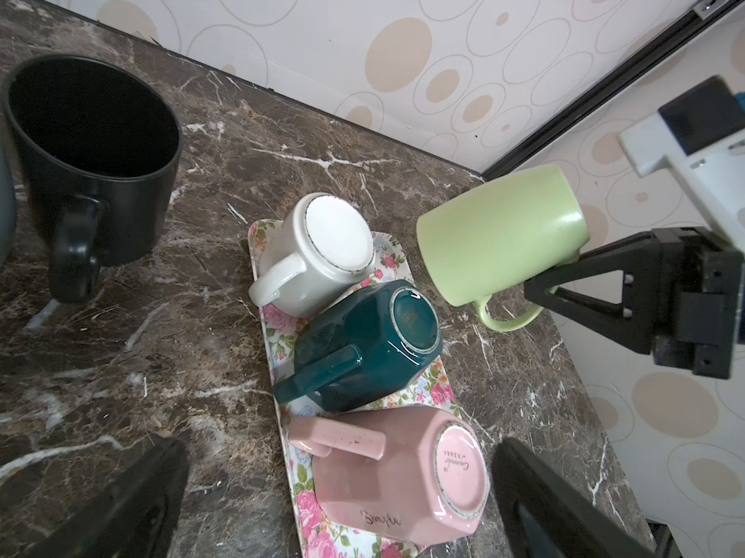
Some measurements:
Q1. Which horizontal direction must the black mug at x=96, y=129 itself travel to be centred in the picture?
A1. right

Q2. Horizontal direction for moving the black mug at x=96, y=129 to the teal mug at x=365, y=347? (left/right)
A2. right

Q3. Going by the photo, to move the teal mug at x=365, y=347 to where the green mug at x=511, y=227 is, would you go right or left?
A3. right

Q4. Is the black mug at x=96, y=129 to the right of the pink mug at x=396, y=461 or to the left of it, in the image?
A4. left

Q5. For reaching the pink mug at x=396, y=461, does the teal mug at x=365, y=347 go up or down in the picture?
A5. down

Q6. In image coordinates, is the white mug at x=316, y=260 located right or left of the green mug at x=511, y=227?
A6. left

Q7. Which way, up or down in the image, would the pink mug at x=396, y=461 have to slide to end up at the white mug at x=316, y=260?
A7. up

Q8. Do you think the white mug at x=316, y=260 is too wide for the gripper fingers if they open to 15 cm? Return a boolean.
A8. false

